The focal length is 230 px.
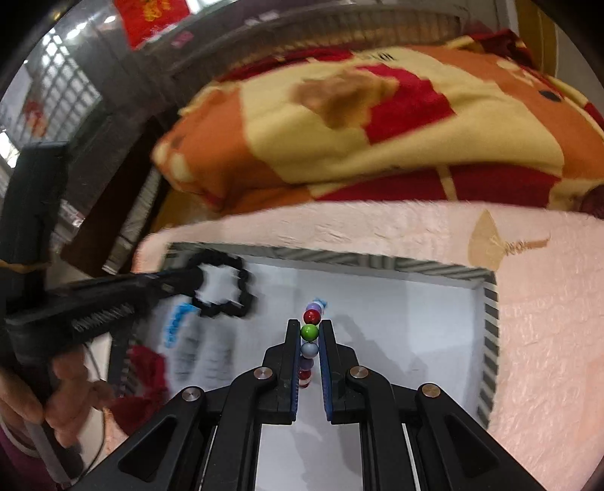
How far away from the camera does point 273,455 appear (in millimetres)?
147

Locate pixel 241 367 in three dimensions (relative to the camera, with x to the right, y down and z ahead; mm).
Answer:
(-56, 90, 190)

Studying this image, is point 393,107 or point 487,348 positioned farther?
point 393,107

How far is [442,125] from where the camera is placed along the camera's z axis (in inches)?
5.56

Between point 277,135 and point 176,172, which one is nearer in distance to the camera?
point 277,135

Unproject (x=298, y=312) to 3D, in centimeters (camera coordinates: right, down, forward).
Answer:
(-0.6, 3.9, 19.9)

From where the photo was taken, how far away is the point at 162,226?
1.145 ft

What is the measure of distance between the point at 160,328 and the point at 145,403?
94 millimetres

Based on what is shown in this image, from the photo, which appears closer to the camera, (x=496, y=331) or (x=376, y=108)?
(x=496, y=331)

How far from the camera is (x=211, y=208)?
0.261 m

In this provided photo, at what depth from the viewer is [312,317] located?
0.124 meters

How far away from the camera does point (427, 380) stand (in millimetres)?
143

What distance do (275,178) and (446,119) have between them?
170mm

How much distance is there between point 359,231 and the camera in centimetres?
19.4

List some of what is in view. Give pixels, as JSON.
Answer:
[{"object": "multicolour bead bracelet", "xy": [310, 332]}]

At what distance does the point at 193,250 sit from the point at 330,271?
0.162 metres

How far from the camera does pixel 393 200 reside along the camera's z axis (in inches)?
7.81

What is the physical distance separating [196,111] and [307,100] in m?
0.173
